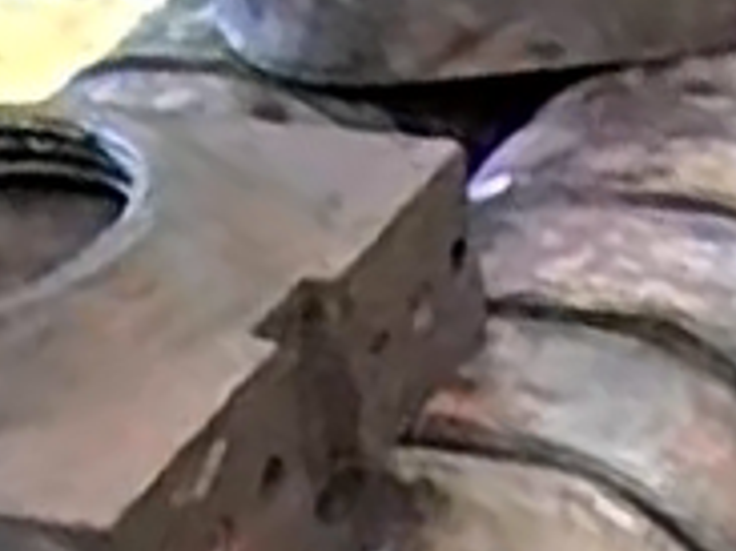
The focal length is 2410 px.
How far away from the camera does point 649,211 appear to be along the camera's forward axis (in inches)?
44.95

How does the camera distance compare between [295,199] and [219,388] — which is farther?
[295,199]

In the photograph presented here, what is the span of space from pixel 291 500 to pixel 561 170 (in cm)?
31.7

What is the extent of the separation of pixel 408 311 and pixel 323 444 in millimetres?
79

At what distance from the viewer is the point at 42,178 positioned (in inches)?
43.99

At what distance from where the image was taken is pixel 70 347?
91.4 centimetres

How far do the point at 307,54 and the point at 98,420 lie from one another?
49.0 cm

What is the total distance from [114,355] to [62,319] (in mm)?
27

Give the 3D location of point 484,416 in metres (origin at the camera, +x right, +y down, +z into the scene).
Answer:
(0.050, 0.060, 1.035)

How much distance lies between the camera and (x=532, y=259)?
1127mm

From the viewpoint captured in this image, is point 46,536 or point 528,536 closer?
point 46,536

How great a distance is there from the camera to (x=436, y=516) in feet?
3.127

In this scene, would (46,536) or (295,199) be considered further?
(295,199)

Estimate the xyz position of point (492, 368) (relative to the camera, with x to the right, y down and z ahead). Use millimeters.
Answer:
(54, 40, 1055)

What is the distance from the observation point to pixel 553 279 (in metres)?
1.099

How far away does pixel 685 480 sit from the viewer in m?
0.997

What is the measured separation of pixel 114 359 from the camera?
911mm

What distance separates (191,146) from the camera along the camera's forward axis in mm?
1049

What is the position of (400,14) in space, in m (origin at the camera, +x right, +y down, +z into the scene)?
(0.017, -0.141, 1.302)

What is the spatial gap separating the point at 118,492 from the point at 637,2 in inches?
21.47

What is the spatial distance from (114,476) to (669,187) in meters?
0.400
